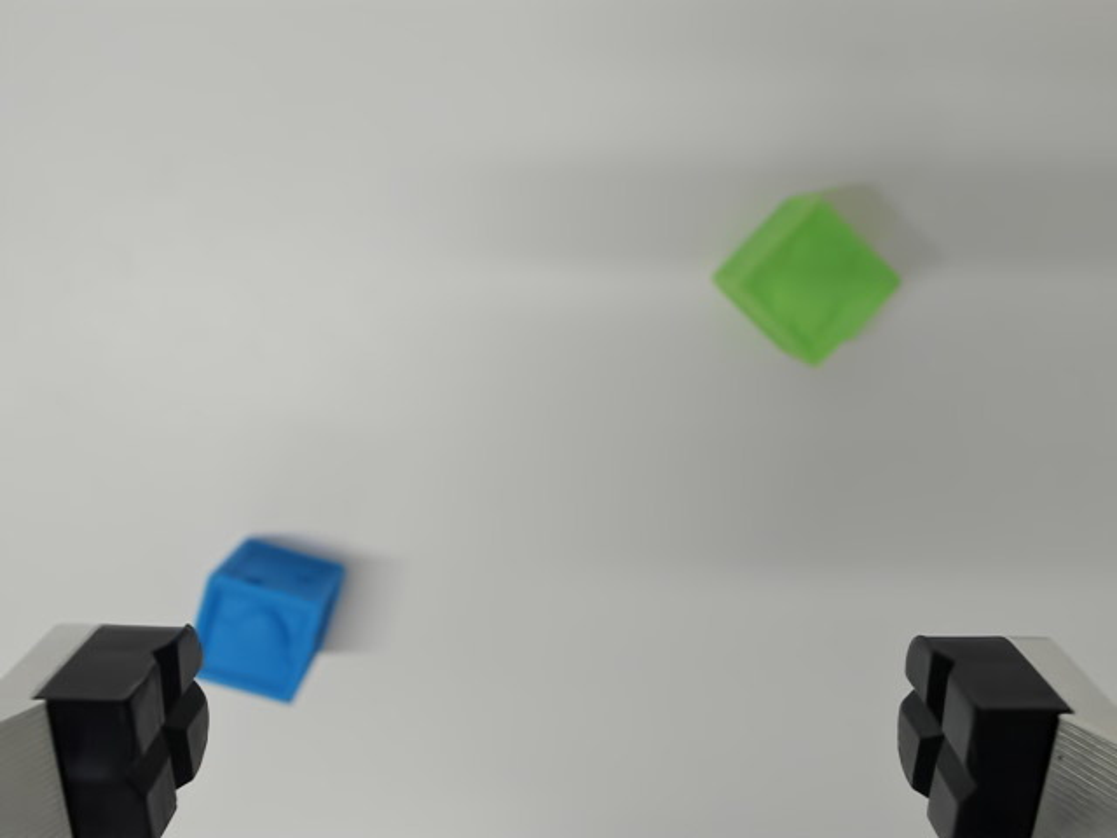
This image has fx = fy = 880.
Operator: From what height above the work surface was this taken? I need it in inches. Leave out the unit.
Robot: 17.7
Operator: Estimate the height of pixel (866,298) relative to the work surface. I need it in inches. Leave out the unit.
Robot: 1.9
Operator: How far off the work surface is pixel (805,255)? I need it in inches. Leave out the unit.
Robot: 1.8
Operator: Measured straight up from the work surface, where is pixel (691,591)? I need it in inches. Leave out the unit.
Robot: 0.0
